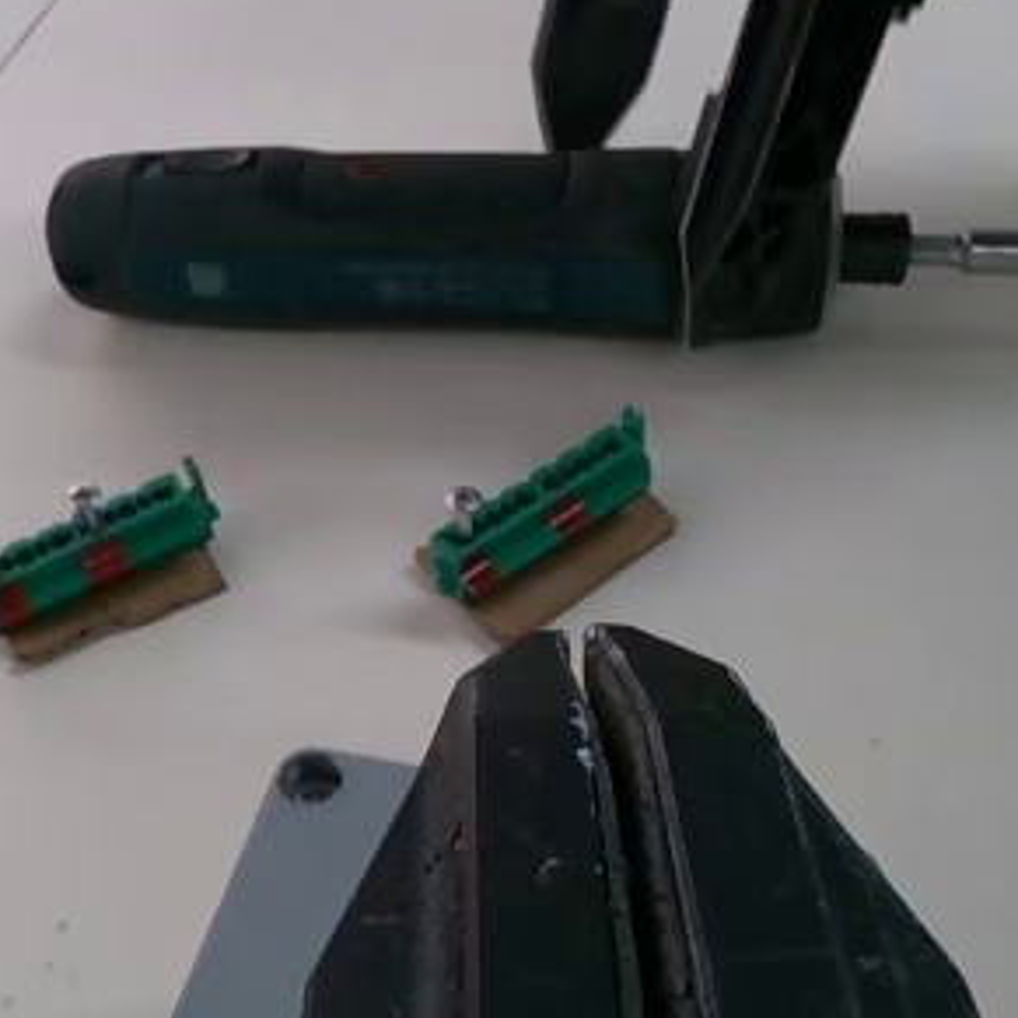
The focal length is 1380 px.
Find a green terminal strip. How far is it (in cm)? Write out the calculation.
Location: (603, 474)
Edge pixels: (434, 582), (646, 446)
Size in the image = √((646 − 434)² + (582 − 446)²) = 252 px
Actual size ≈ 4.7 cm
Depth = focal length × actual size ÷ size in the image = 1380 × 4.7 ÷ 252 = 25.7 cm
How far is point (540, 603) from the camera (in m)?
0.257
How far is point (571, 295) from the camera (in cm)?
29.6
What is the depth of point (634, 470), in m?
0.263
